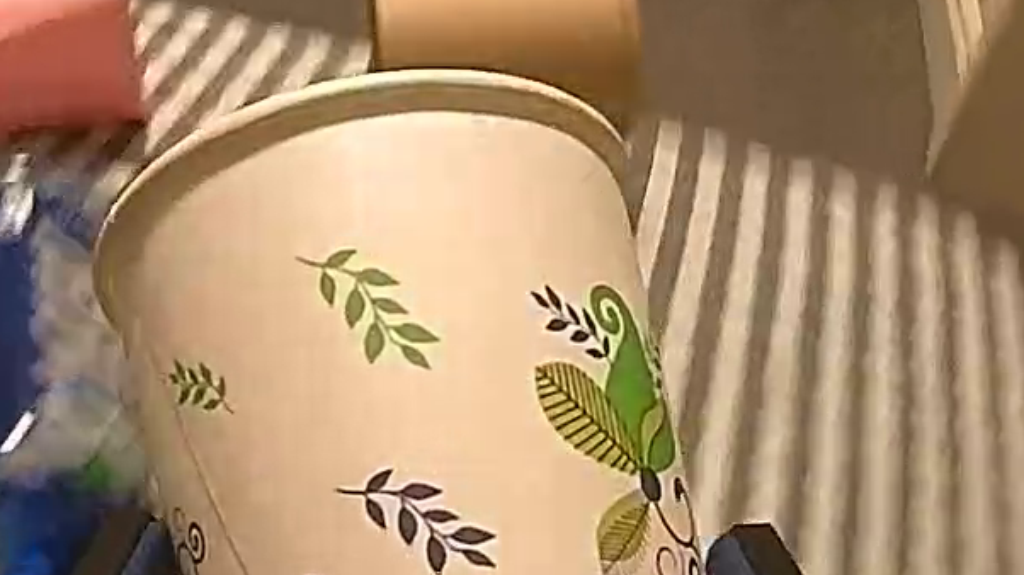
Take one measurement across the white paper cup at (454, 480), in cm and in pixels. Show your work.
Physical size ≈ 5.3 cm
Endpoints: (175, 536), (672, 437)
Apparent size = √((672 - 175)² + (536 - 437)²) = 507 px
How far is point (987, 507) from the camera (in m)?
0.308
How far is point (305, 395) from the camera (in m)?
0.099
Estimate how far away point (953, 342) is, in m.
0.359
